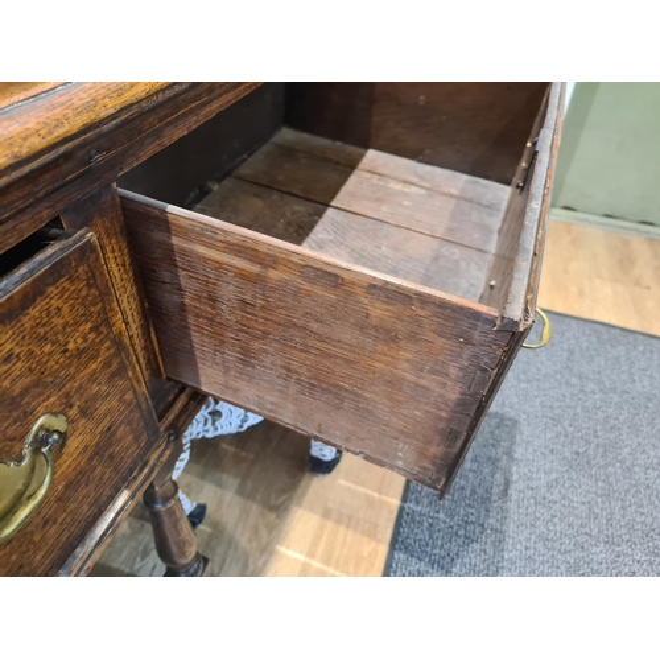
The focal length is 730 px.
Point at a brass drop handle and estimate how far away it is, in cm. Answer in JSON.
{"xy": [543, 333], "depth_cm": 79.3}
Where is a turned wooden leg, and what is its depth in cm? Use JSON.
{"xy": [173, 524], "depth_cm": 98.7}
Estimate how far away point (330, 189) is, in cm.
112.4
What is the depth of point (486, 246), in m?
1.028
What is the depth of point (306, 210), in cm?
107.1
